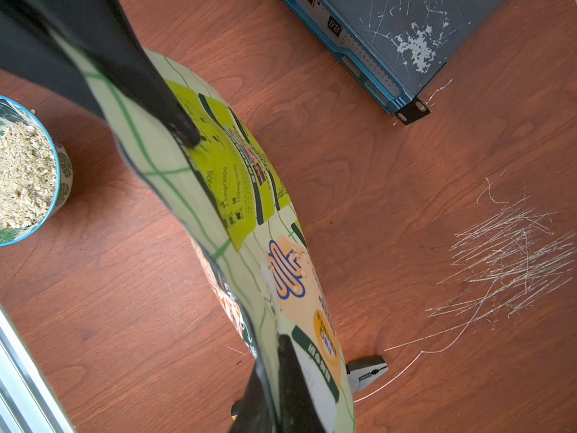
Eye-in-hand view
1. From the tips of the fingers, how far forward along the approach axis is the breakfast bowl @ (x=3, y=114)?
16.9 cm
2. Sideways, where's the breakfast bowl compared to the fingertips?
left by 25.2 cm
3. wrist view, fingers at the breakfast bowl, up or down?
up
